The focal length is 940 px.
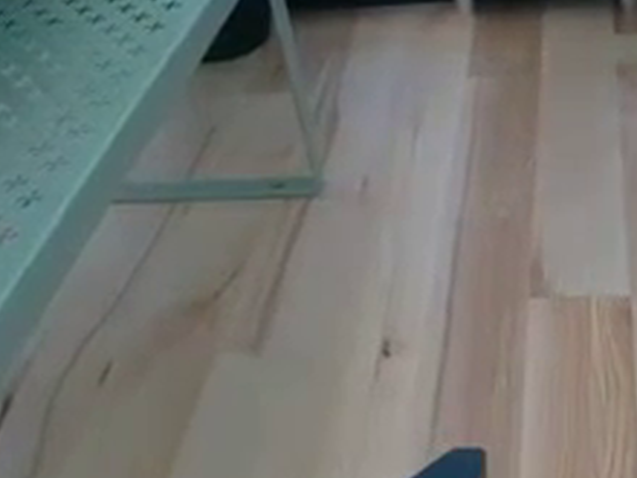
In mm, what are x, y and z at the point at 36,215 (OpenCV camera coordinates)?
(-69, -5, 266)

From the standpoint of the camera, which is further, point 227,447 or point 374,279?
point 374,279

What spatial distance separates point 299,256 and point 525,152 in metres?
0.129

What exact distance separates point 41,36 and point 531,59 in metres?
0.295

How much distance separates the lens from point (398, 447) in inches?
13.70

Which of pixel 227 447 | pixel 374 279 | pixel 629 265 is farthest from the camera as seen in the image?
pixel 374 279

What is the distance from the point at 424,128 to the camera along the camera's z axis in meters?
0.518

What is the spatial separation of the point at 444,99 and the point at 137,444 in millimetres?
261

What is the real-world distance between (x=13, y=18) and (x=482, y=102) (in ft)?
0.814

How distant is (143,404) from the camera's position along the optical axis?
39.8 centimetres

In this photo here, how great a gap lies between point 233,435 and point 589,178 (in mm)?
211

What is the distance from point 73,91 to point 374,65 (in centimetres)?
29.4

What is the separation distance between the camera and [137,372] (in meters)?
0.413

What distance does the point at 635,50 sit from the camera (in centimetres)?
54.0

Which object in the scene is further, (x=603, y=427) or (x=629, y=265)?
(x=629, y=265)

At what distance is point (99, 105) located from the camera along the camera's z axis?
12.10 inches

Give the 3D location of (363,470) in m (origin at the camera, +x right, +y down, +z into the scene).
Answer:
(0.016, 0.084, 0.343)

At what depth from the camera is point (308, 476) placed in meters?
0.347

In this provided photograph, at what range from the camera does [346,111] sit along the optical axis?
547mm

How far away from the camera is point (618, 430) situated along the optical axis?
0.328 metres

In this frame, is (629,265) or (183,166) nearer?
(629,265)

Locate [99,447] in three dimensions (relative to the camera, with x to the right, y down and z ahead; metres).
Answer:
(-0.081, 0.081, 0.385)

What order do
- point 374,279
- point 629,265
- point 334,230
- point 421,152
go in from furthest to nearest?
point 421,152 → point 334,230 → point 374,279 → point 629,265
